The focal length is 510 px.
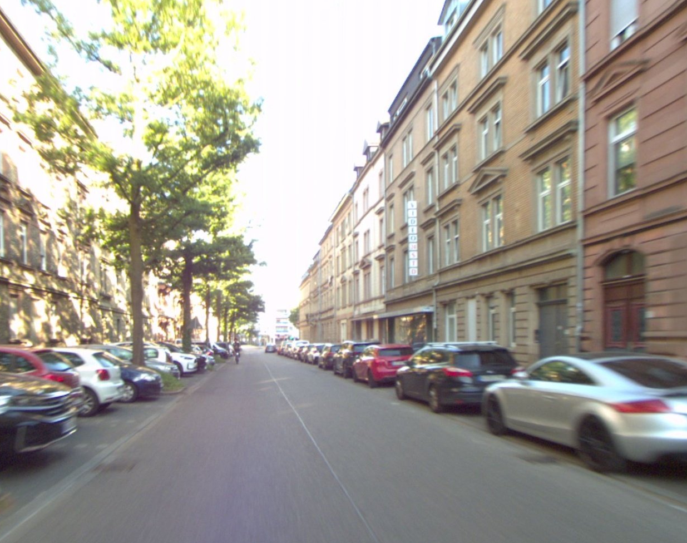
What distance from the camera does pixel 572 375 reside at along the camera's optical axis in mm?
7017

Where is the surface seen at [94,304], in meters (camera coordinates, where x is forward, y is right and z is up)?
(30.83, -16.29, -2.02)

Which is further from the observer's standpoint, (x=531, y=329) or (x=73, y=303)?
(x=73, y=303)

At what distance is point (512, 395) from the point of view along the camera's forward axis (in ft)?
26.6

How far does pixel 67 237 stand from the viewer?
1074 inches

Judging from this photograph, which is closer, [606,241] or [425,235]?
[606,241]

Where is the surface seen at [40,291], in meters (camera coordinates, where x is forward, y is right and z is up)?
(22.88, -14.90, -0.81)

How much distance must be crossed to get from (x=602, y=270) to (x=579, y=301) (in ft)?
3.30

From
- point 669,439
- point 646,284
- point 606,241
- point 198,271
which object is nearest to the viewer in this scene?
point 669,439

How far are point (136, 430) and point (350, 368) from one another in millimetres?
12484

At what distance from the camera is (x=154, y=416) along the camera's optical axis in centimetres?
1064

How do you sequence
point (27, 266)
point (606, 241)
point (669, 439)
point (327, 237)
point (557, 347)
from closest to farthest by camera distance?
point (669, 439) → point (606, 241) → point (557, 347) → point (27, 266) → point (327, 237)

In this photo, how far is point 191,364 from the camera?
21.7 m

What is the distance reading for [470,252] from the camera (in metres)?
23.5

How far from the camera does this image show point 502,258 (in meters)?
20.5

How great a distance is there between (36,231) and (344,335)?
34.8 meters

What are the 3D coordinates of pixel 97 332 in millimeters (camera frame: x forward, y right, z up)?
(30983, -16299, -3903)

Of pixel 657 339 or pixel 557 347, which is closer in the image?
pixel 657 339

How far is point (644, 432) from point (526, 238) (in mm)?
13993

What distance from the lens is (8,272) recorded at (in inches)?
785

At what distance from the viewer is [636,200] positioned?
46.0 ft

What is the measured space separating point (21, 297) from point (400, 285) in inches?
859

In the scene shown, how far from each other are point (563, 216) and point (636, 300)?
4236 millimetres
